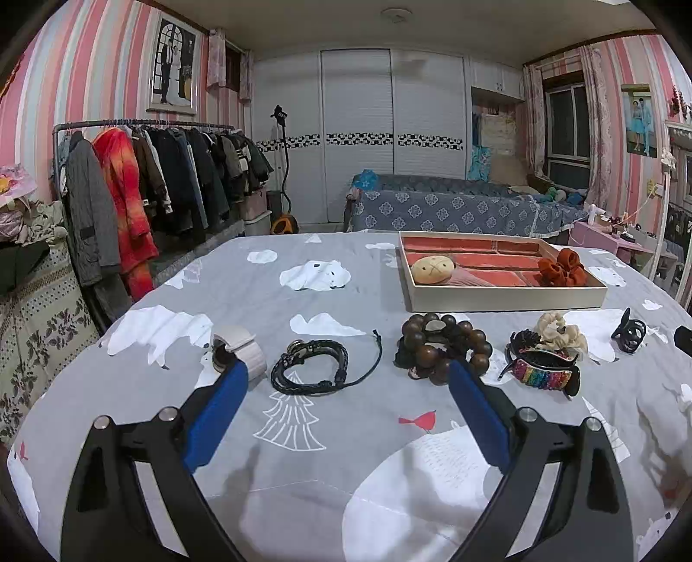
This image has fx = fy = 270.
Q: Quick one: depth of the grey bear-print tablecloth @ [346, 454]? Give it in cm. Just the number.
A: 15.2
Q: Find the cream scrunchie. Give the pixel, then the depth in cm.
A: [560, 333], 20.5 centimeters
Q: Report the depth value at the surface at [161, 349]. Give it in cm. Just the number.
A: 24.1
